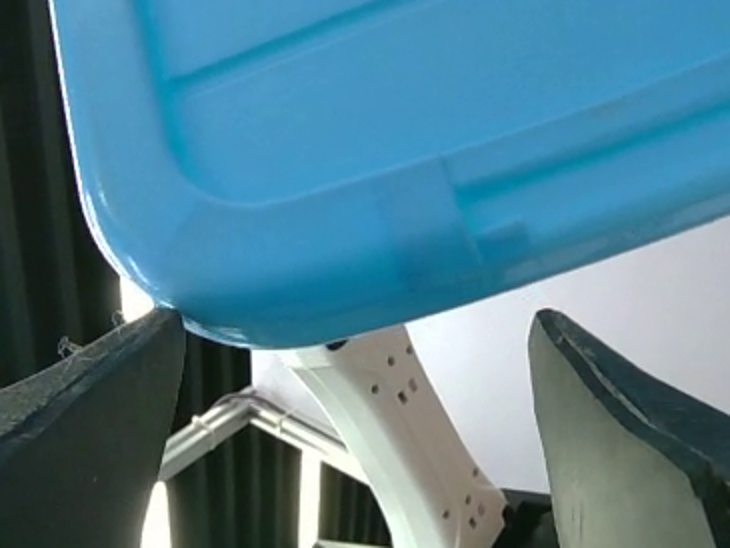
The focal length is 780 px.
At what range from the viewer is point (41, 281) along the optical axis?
2.52 m

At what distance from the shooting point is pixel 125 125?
161mm

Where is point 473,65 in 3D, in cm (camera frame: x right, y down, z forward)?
(2.1, -4.0, 14.7)

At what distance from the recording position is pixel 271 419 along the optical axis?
1.07 metres

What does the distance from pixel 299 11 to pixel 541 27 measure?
5.1cm

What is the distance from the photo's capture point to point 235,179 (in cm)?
15.5

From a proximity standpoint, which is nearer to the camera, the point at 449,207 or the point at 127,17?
the point at 449,207

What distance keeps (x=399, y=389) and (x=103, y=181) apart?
0.31 m

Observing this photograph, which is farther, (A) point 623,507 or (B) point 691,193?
(B) point 691,193

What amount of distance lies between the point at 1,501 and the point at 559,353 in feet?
0.27

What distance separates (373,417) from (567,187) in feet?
1.04

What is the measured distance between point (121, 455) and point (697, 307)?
25.93 inches

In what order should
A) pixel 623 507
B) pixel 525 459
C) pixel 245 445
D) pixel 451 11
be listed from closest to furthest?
1. pixel 623 507
2. pixel 451 11
3. pixel 525 459
4. pixel 245 445

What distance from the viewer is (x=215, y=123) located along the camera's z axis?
16.0 centimetres

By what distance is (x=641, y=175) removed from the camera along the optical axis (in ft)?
0.43

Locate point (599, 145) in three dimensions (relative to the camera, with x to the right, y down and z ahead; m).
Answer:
(0.041, -0.022, 0.132)

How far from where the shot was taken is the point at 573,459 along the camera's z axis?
0.12m

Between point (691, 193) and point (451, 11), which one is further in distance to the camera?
point (451, 11)

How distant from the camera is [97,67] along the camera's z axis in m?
0.17

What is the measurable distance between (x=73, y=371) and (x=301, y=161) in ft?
0.20

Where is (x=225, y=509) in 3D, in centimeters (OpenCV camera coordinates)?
(-57.7, 96.8, 328.8)

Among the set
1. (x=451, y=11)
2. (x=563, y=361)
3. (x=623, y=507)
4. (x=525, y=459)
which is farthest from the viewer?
(x=525, y=459)

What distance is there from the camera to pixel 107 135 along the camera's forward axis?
16.2cm
